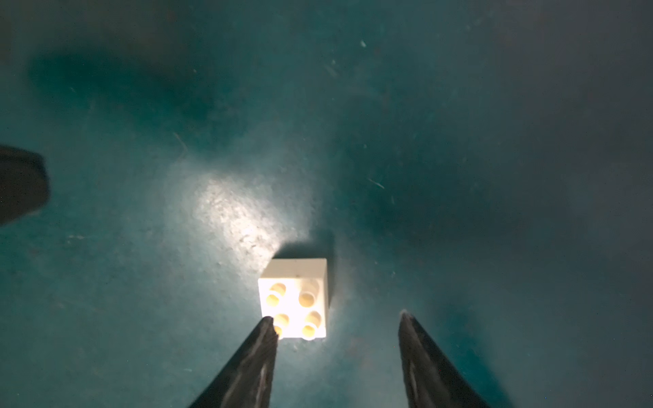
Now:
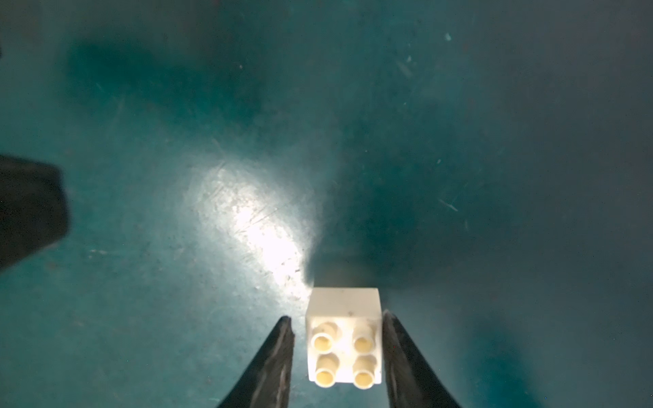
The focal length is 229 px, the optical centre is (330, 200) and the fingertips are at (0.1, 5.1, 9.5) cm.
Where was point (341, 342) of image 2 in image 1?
[288, 299]
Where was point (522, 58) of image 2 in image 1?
[424, 59]
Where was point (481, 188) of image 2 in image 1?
[402, 168]
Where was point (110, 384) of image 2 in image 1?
[90, 362]
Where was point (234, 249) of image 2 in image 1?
[198, 229]
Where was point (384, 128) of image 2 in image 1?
[318, 120]
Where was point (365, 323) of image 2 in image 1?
[310, 283]
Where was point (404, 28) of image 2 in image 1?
[328, 37]
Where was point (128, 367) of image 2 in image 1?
[107, 343]
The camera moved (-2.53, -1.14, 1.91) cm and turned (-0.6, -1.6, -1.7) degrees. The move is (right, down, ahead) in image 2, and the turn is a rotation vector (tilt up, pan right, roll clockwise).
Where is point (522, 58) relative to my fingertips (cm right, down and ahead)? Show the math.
Same point in image 1: (424, 59)
Lens distortion: small
Without the rotation = (424, 59) rotated by (0.6, 1.6, 1.7) degrees = (436, 57)
Parallax in x = 436 - 522 = -86 px
Pixels from centre = 436 - 330 = 106 px
Depth = (focal length × move right - pixels from centre × move ahead) / parallax = (229 × (-2.53) - 106 × 1.91) / (-86) = (-579.37 - 202.46) / (-86) = -781.83 / (-86) = 9.1 cm
Right of the camera ≈ 7.6 cm
Down from the camera ≈ -5.3 cm
From the fingertips = (right, down, depth) - fingertips = (7.6, -5.3, 9.1) - (0.1, 5.1, 9.5) = (7.5, -10.4, -0.4) cm
Between the fingers? no
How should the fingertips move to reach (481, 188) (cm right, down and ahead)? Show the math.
Same point in image 1: (402, 168)
Lens distortion: small
Without the rotation = (402, 168) rotated by (0.6, 1.6, 1.7) degrees = (410, 168)
Parallax in x = 410 - 481 = -71 px
Pixels from centre = 410 - 330 = 80 px
Depth = (focal length × move right - pixels from centre × move ahead) / parallax = (229 × (-2.53) - 80 × 1.91) / (-71) = (-579.37 - 152.8) / (-71) = -732.17 / (-71) = 10.3 cm
Right of the camera = (x - centre x) × depth / focal length = (481 - 330) × 10.3 / 229 = 6.8 cm
Down from the camera = (y - centre y) × depth / focal length = (188 - 200) × 10.3 / 229 = -0.5 cm
From the fingertips = (right, down, depth) - fingertips = (6.8, -0.5, 10.3) - (0.1, 5.1, 9.5) = (6.7, -5.6, 0.8) cm
Between the fingers? no
